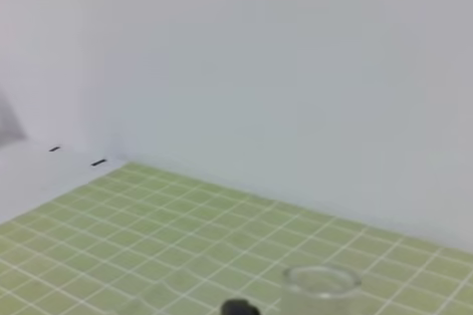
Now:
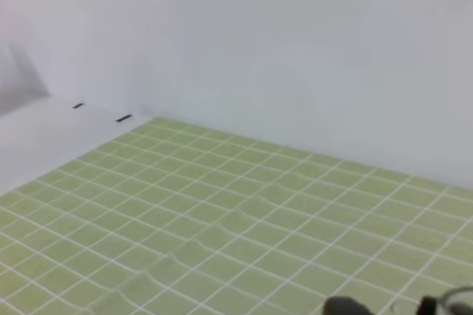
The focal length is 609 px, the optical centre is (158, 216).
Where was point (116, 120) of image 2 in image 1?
[92, 164]
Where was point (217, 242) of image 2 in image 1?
[184, 285]
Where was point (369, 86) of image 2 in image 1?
[328, 141]
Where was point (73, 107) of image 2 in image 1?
[50, 150]
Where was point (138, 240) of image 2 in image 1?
[108, 282]
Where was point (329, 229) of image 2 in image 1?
[290, 275]
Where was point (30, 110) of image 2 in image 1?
[7, 152]
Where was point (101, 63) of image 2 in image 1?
[78, 110]
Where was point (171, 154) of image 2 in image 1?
[143, 199]
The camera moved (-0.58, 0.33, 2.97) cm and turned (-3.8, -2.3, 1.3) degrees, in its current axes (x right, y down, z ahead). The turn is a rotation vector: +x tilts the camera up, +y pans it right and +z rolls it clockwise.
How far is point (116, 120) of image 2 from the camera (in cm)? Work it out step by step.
Match in image 1: (92, 164)
Lens distortion: small
With the camera's turn undone = (92, 164) rotated by (3.8, 2.3, -1.3) degrees = (115, 125)
Parallax in y = 125 − 120 = 5 px, too small to triangulate
Depth by eye ≈ 107.9 cm
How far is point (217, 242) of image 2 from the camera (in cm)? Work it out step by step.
Match in image 1: (184, 285)
Lens distortion: small
With the camera's turn undone = (184, 285) rotated by (3.8, 2.3, -1.3) degrees = (209, 244)
Parallax in x = 209 − 217 = -8 px, too small to triangulate
Depth by eye ≈ 68.6 cm
